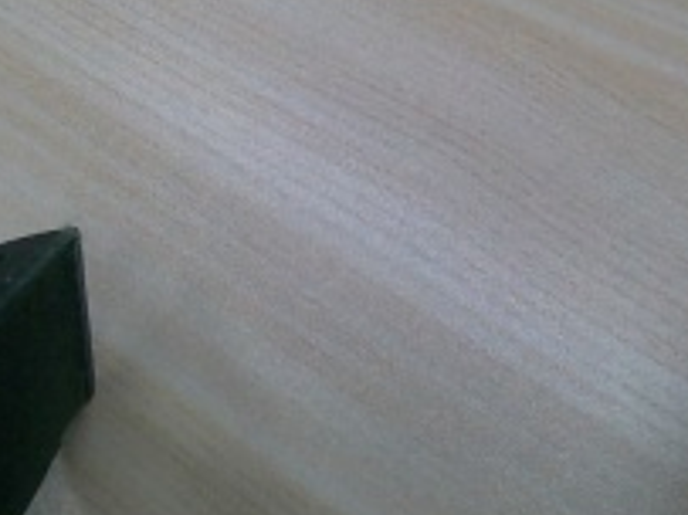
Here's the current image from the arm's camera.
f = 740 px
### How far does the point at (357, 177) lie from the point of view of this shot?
11.3 cm.

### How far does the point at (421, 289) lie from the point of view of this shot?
10.6 cm.

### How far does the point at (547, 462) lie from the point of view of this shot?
9.7 cm.

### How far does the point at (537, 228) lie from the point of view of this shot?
10.9 cm.

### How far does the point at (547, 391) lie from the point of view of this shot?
10.0 cm.

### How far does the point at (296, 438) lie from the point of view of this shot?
9.9 cm.

